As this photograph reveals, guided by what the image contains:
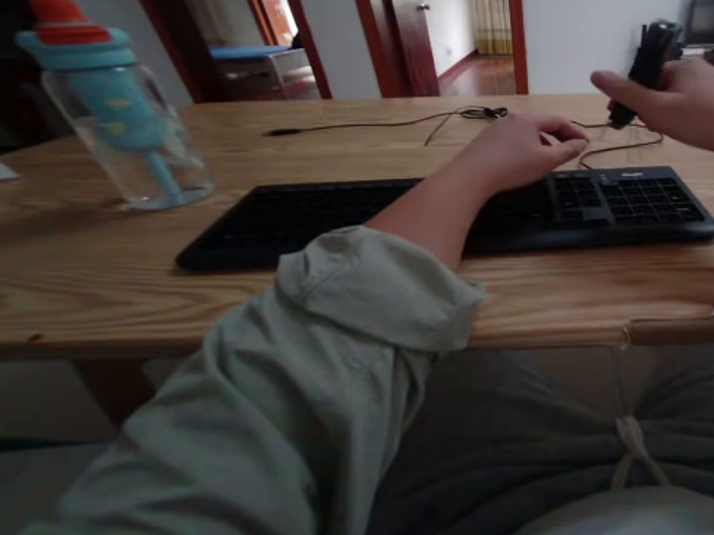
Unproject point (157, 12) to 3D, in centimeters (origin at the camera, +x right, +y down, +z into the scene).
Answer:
(-114.2, -193.7, 289.5)

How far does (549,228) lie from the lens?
0.35 m

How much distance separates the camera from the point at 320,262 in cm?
26.8

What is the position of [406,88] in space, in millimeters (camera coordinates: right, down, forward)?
(246, -1530, 2900)

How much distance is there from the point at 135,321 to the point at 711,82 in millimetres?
434

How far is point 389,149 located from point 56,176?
0.40 metres

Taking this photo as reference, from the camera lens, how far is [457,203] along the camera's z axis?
30.8 centimetres

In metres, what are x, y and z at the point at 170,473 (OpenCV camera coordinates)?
(-0.058, 0.094, 0.233)

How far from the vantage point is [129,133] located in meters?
0.49

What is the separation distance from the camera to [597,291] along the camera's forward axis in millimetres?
291

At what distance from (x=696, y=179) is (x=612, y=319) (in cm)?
23.8

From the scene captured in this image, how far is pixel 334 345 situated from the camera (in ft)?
0.83

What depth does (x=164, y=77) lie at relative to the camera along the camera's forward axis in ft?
9.79

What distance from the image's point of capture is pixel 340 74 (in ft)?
9.07

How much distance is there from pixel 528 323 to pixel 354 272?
11.7 centimetres

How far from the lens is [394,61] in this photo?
2.67 meters
